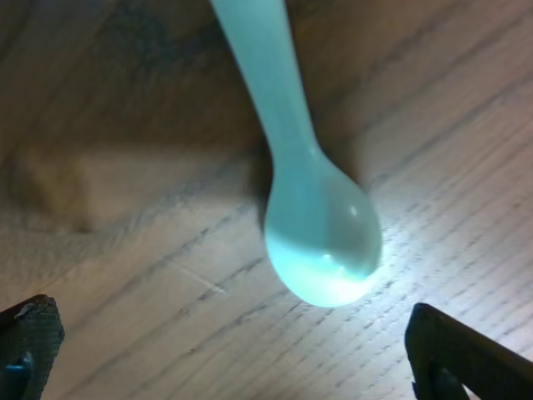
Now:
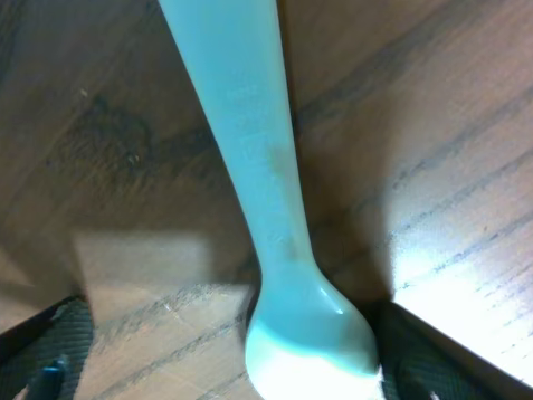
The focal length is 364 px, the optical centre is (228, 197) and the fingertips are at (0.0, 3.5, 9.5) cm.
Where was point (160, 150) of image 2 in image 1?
[173, 48]
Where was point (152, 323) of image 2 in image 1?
[165, 215]
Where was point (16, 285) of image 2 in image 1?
[41, 187]
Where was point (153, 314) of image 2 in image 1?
[165, 206]
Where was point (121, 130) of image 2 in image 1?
[139, 30]
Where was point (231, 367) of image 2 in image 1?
[235, 259]
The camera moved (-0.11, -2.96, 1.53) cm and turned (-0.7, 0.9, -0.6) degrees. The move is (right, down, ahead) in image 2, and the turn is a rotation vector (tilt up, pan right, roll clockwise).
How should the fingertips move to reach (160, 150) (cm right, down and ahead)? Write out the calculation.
Match in image 1: (173, 48)
Lens distortion: small
With the camera's turn undone = (173, 48) rotated by (0.7, -0.9, 0.6) degrees = (168, 42)
Disparity in y = 42 - 150 = -108 px
Pixels from centre = 42 - 197 = -155 px
Depth = (focal length * move down - pixels from centre * move ahead) / disparity = (364 * (-2.96) - (-155) * 1.53) / (-108) = (-1077.44 - (-237.15)) / (-108) = -840.29 / (-108) = 7.8 cm
Right of the camera = (x - centre x) * depth / focal length = (160 - 228) * 7.8 / 364 = -1.5 cm
Down from the camera = (y - centre y) * depth / focal length = (150 - 197) * 7.8 / 364 = -1.0 cm
From the fingertips = (right, down, depth) - fingertips = (-1.5, -1.0, 7.8) - (0.0, 3.5, 9.5) = (-1.5, -4.5, -1.7) cm
Between the fingers? no
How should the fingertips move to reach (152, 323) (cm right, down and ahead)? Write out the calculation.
Match in image 1: (165, 215)
Lens distortion: small
With the camera's turn undone = (165, 215) rotated by (0.7, -0.9, 0.6) degrees = (159, 210)
Disparity in y = 210 - 323 = -113 px
Pixels from centre = 210 - 197 = 13 px
Depth = (focal length * move down - pixels from centre * move ahead) / disparity = (364 * (-2.96) - 13 * 1.53) / (-113) = (-1077.44 - 19.89) / (-113) = -1097.33 / (-113) = 9.7 cm
Right of the camera = (x - centre x) * depth / focal length = (152 - 228) * 9.7 / 364 = -2.0 cm
Down from the camera = (y - centre y) * depth / focal length = (323 - 197) * 9.7 / 364 = 3.4 cm
From the fingertips = (right, down, depth) - fingertips = (-2.0, 3.4, 9.7) - (0.0, 3.5, 9.5) = (-2.0, -0.1, 0.2) cm
Between the fingers? maybe
